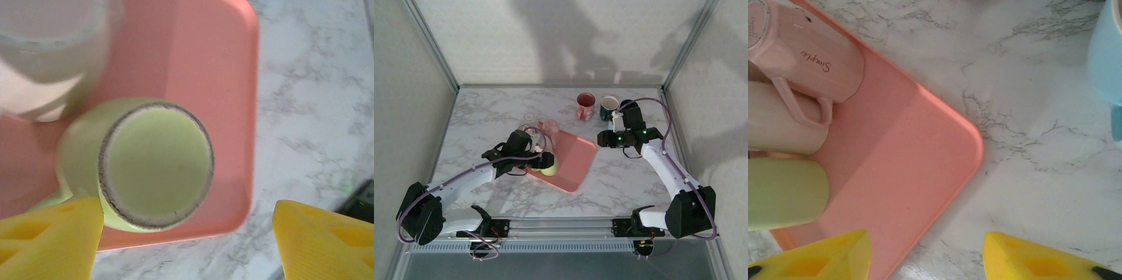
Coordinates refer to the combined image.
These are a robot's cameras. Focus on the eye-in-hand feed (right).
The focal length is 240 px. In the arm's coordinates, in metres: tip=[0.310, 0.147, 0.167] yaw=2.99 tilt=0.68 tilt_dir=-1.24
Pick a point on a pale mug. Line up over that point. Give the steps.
Pale mug: at (770, 116)
Spot straight below the gripper: (983, 209)
Error right in the picture: about -0.198 m
Error up in the picture: about 0.092 m
Picture right, in the arm's axes = (cos(yaw), sin(yaw)) = (cos(2.99), sin(2.99)) = (-0.989, 0.151)
Picture up, in the arm's axes = (-sin(yaw), cos(yaw)) = (-0.151, -0.989)
Move = error right * picture right + error up * picture up = -0.198 * (-0.989, 0.151) + 0.092 * (-0.151, -0.989) = (0.182, -0.121) m
New position = tip + move = (0.310, 0.147) + (0.182, -0.121) = (0.492, 0.026) m
Distance to move = sqrt(0.182^2 + (-0.121)^2) = 0.219 m
Lined up already (within 0.02 m)? 0.219 >= 0.02, so no
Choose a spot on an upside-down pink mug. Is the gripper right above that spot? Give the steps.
Upside-down pink mug: at (801, 54)
Spot straight below the gripper: (983, 209)
Error right in the picture: about -0.149 m
Error up in the picture: about 0.144 m
Picture right, in the arm's axes = (cos(yaw), sin(yaw)) = (cos(2.99), sin(2.99)) = (-0.989, 0.151)
Picture up, in the arm's axes = (-sin(yaw), cos(yaw)) = (-0.151, -0.989)
Move = error right * picture right + error up * picture up = -0.149 * (-0.989, 0.151) + 0.144 * (-0.151, -0.989) = (0.126, -0.165) m
New position = tip + move = (0.310, 0.147) + (0.126, -0.165) = (0.436, -0.018) m
Distance to move = sqrt(0.126^2 + (-0.165)^2) = 0.208 m
Lined up (within 0.02 m)? 0.208 >= 0.02, so no
